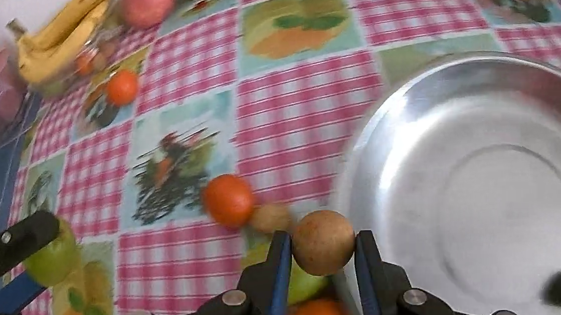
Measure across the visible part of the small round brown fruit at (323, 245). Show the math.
Real size: about 2.6 cm
Endpoints: (323, 210), (323, 275)
Size in the image = 275 - 210 = 65 px
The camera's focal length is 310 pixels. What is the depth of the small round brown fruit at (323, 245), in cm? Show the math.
Distance = focal length * real size / size in the image = 310 * 2.6 / 65 = 12.4 cm
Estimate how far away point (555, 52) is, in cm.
21.3
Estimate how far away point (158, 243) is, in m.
0.210
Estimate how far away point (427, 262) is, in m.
0.170
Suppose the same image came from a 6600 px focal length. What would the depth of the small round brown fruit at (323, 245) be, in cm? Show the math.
Distance = focal length * real size / size in the image = 6600 * 2.6 / 65 = 264.0 cm
